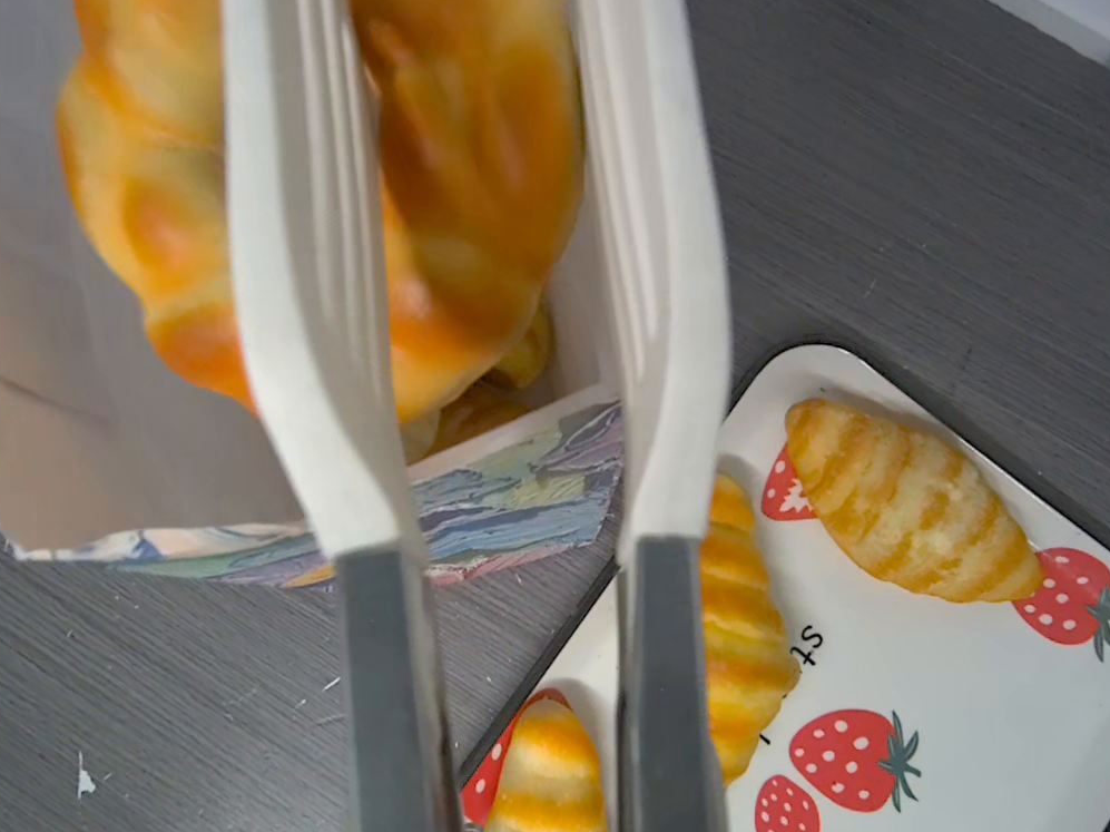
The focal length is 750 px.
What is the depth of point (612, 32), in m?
0.079
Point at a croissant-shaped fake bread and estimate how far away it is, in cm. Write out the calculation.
Location: (907, 506)
Opposite edges: (829, 401), (977, 600)
Span in the image = sqrt((977 - 829)^2 + (600 - 401)^2) = 248 px
Actual span: about 11.4 cm
Depth = focal length * actual span / span in the image = 750 * 11.4 / 248 = 34.5 cm
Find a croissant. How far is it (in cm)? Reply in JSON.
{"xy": [752, 668], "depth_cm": 33.2}
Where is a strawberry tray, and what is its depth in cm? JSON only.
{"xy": [1003, 715], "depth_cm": 37.8}
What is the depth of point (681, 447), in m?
0.070
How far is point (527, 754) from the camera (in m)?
0.345
